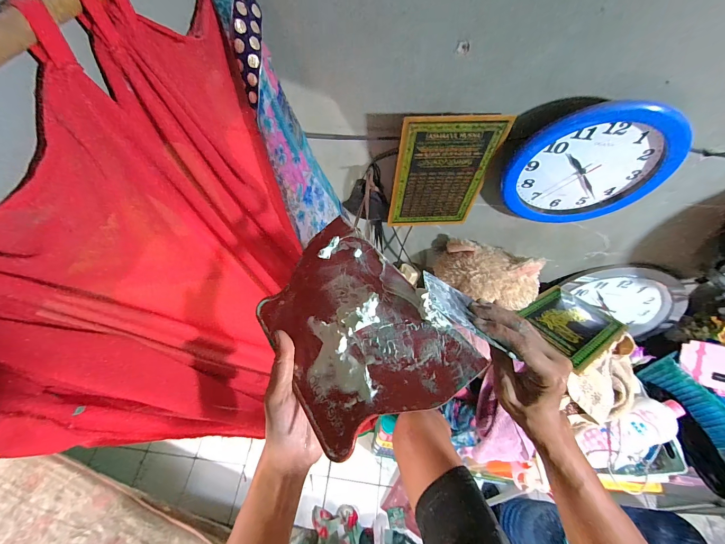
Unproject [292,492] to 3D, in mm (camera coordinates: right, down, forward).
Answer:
(-65, 205, 283)

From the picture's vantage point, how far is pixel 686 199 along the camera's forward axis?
2.095ft

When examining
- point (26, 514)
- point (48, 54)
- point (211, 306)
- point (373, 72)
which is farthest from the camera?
point (26, 514)

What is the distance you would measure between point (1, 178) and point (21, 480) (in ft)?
6.027

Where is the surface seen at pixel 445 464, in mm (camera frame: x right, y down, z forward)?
(130, 303, 479)

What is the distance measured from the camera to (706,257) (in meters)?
0.718

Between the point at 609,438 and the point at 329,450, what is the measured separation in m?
0.868

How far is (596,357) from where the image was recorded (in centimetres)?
71.0

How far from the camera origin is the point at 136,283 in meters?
0.312

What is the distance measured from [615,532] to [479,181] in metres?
0.578

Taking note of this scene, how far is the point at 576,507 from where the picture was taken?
0.306 meters

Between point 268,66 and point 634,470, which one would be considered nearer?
point 268,66

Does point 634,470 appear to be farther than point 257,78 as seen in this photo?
Yes

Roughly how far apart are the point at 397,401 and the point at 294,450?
0.109 meters

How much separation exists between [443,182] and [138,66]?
1.769ft

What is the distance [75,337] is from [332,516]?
6.508ft

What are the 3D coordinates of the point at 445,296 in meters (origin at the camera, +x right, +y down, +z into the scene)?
(0.083, 0.024, 0.303)

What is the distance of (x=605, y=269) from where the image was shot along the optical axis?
0.867 metres

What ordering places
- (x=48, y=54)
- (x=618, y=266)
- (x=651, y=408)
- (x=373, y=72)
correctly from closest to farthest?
(x=48, y=54) → (x=373, y=72) → (x=651, y=408) → (x=618, y=266)

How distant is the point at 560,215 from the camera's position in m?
0.700

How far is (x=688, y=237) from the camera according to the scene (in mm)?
716

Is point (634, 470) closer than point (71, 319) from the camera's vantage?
No

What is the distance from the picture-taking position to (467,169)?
633 mm
